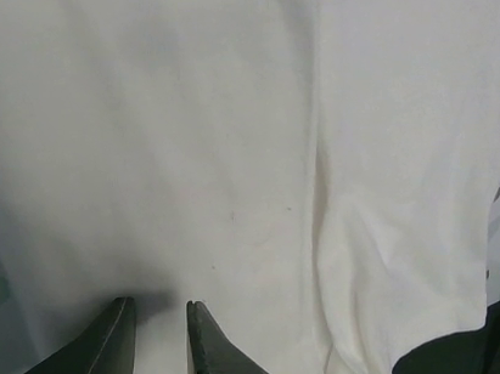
Along the gripper's pointing direction, the white cloth at (122, 83) lies ahead of the fingertips by 30 mm.
I need to move sideways to line up with the white cloth at (122, 83), and the move is 8 mm left.
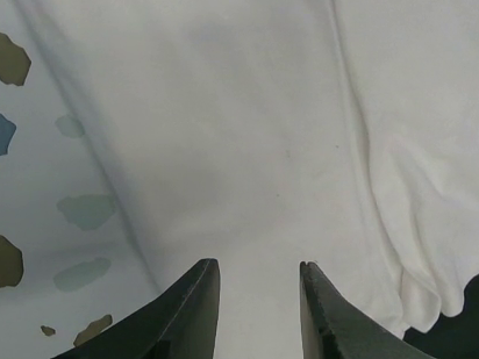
Along the gripper's pointing direction, the white cloth at (184, 27) lies ahead of the fingertips by 72 mm.
I need to move sideways to line up with the white cloth at (184, 27), and the move is 27 mm left.
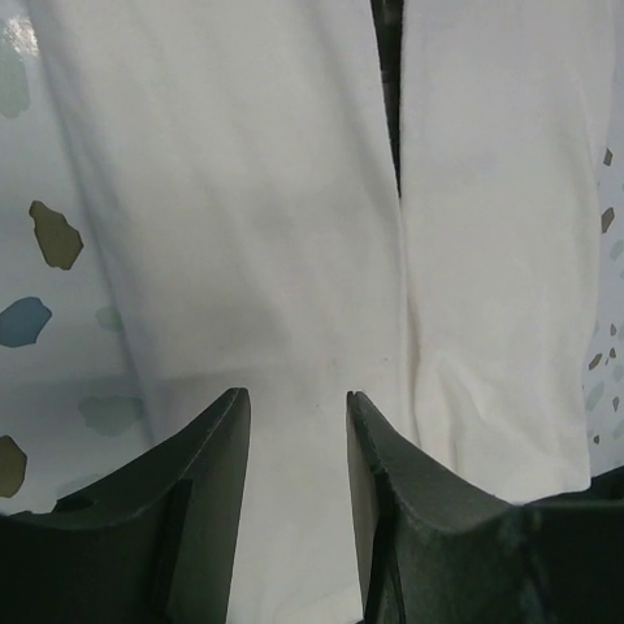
Along the gripper's pointing direction, the white cloth at (507, 77) lies ahead of the fingertips by 132 mm.
I need to move sideways to line up with the white cloth at (507, 77), and the move is 85 mm right.
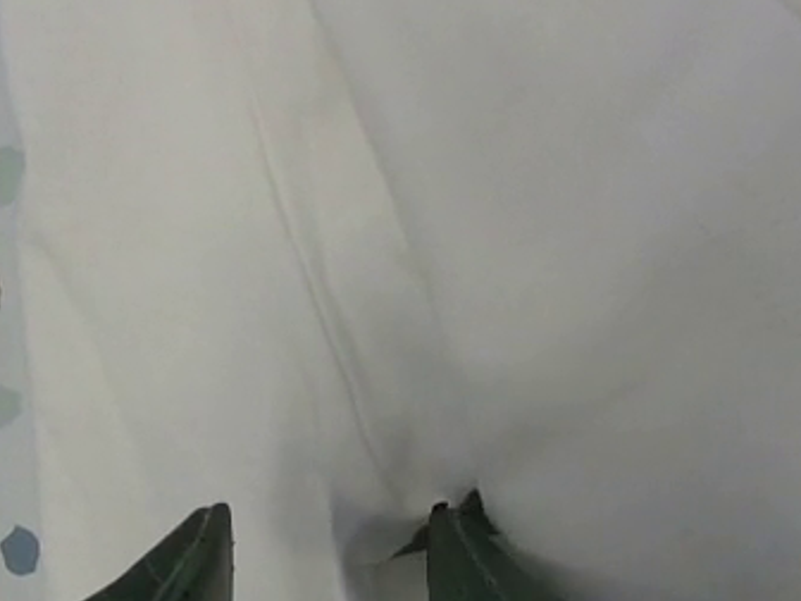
Along the gripper's pointing direction, the white cloth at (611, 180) lies ahead of the fingertips by 30 mm.
I need to move sideways to line up with the white cloth, and the move is 41 mm right.
